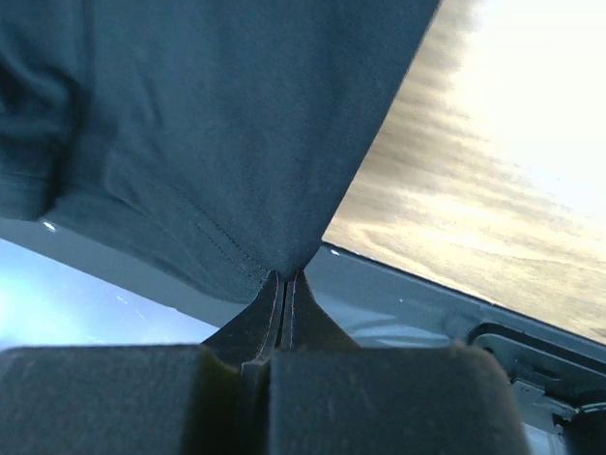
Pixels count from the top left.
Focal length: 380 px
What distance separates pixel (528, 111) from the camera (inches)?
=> 6.0 in.
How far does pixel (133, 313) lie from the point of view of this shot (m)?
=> 0.355 m.
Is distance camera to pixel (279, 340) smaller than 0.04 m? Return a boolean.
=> False
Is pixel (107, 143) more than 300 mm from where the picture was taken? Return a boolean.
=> False
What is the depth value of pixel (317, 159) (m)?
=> 0.180 m.
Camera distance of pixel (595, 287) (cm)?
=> 18.7 cm.
